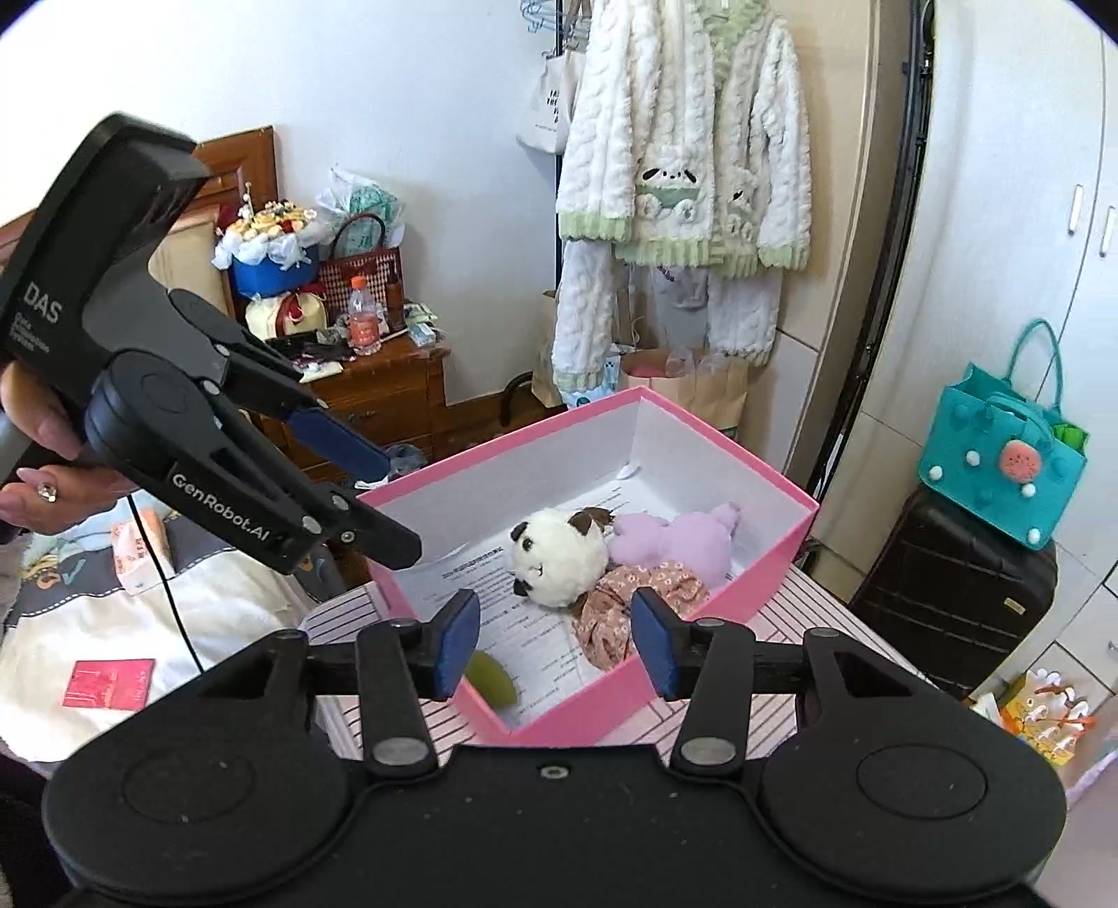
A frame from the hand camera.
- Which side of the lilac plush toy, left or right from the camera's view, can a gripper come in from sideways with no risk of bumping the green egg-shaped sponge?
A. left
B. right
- B
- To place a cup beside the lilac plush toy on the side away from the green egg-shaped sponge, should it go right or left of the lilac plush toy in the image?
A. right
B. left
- A
